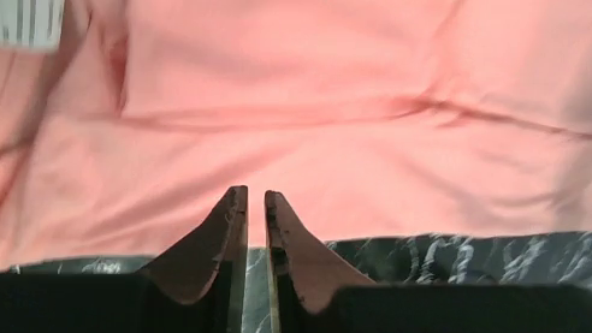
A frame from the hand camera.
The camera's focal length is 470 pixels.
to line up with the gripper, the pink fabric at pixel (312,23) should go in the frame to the left.
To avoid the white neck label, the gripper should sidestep right.
